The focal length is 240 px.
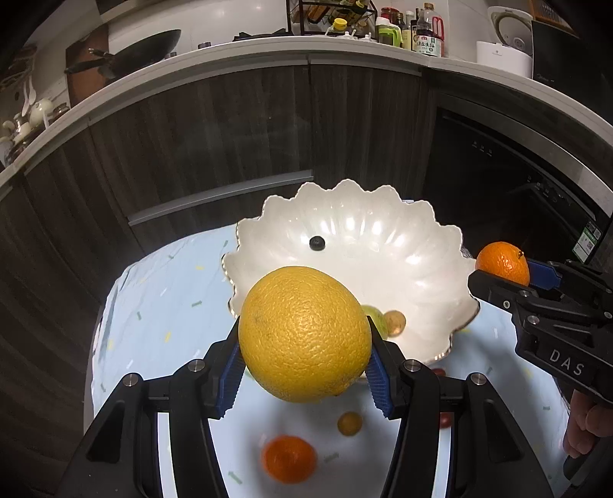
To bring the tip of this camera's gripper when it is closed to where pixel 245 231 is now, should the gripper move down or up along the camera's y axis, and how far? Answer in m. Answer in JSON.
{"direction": "up", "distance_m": 0.070}

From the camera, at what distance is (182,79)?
0.36 meters

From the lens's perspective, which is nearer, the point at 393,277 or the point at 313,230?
the point at 393,277

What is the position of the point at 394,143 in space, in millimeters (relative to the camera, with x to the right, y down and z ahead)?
(287, -370, 637)

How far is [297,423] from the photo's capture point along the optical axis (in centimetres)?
17.9

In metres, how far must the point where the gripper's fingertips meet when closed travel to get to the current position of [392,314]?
0.13

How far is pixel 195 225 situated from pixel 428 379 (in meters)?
0.70

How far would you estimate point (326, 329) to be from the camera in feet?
0.23

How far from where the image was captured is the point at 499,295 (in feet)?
0.33

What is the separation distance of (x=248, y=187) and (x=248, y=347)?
607 mm

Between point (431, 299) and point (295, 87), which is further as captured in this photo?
point (295, 87)

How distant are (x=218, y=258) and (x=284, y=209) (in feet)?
0.39

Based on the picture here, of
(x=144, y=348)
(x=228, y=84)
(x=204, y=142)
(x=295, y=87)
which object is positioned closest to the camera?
(x=144, y=348)

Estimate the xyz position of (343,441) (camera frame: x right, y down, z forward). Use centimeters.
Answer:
(3.6, 16.2, 16.4)

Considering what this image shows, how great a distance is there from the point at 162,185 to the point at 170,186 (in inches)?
0.96

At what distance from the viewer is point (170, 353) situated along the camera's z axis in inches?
8.84

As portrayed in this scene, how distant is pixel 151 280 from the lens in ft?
0.98

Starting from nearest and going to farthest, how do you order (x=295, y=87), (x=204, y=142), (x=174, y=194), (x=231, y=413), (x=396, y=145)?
1. (x=231, y=413)
2. (x=295, y=87)
3. (x=204, y=142)
4. (x=174, y=194)
5. (x=396, y=145)

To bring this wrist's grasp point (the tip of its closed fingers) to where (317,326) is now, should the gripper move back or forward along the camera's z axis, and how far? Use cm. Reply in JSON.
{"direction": "back", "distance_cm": 5.9}

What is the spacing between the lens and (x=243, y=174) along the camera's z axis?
1.944 ft

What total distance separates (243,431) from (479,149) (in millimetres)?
739

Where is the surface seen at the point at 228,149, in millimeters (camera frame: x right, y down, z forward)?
(-193, -285, 530)

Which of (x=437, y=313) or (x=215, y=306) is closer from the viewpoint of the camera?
(x=437, y=313)

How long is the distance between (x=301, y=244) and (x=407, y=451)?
29.8cm

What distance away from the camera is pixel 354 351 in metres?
0.07

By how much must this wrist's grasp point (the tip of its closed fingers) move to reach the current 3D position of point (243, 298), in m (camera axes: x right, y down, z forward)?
(-0.058, 0.001, 0.089)

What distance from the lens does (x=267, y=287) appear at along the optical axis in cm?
8.6
